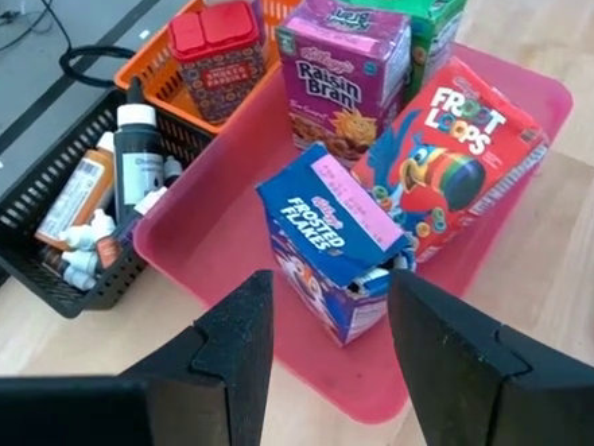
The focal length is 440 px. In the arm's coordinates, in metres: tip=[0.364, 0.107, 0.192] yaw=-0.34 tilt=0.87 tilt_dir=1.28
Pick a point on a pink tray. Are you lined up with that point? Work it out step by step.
Pink tray: pixel (217, 243)
Where the gripper would land if it went straight down: (324, 389)
Offset right in the picture: about -0.076 m
Offset up in the picture: about 0.105 m
Picture right, in the arm's axes = (cos(yaw), sin(yaw)) = (cos(-0.34), sin(-0.34)) = (0.943, -0.333)
Picture up, in the arm's axes = (-sin(yaw), cos(yaw)) = (0.333, 0.943)
Move = offset right * picture right + offset up * picture up = -0.076 * (0.943, -0.333) + 0.105 * (0.333, 0.943) = (-0.037, 0.124) m
Target = tip + move = (0.364, 0.107) + (-0.037, 0.124) = (0.327, 0.231) m
Distance to move = sqrt((-0.037)^2 + 0.124^2) = 0.129 m
Lined up (within 0.02 m)? 0.129 >= 0.02, so no
